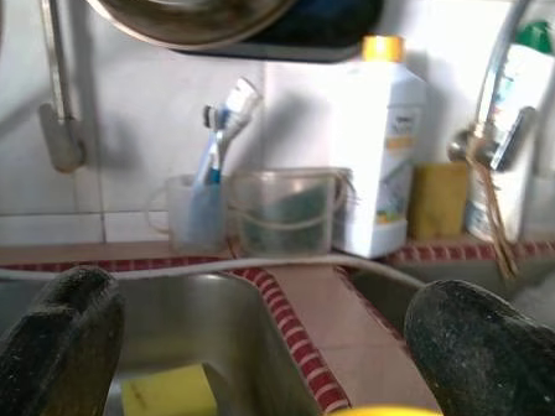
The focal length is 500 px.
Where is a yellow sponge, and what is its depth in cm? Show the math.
Location: (169, 399)
Endpoints: (122, 409), (211, 391)
Size in the image = √((211 - 122)² + (409 - 391)²) = 91 px
Real size ≈ 9.3 cm
Depth = focal length · real size / size in the image = 500 · 9.3 / 91 = 51.1 cm
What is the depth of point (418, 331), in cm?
9.9
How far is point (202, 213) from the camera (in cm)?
53.8
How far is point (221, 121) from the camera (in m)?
0.492
